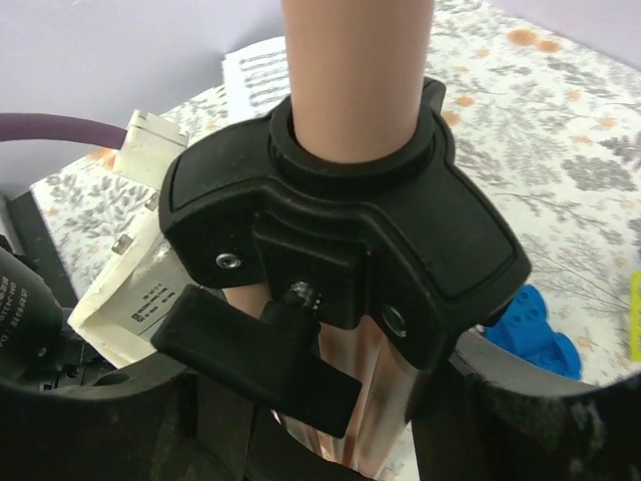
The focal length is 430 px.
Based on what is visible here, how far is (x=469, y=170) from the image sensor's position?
48.4cm

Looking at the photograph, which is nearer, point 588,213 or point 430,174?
point 430,174

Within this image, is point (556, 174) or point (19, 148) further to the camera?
point (19, 148)

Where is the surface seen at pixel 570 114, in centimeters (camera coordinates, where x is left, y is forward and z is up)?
(-30.2, 51.2, 15.2)

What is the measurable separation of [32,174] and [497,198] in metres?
0.609

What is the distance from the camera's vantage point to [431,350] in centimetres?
7.1

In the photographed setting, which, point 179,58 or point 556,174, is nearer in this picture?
point 556,174

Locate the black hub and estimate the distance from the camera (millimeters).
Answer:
(336,221), 73 millimeters

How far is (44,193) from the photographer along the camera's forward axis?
1.843 feet

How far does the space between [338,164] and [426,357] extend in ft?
0.119

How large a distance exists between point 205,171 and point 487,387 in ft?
0.205

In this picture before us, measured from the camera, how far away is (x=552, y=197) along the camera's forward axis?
448 millimetres

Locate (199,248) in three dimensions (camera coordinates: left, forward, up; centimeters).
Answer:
(2.4, 8.6, -0.2)

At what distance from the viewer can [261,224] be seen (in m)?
0.080

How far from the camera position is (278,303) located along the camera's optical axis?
0.081m

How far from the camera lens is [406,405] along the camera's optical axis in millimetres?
106

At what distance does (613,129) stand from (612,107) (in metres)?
0.039

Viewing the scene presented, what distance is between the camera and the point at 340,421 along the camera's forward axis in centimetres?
7.5
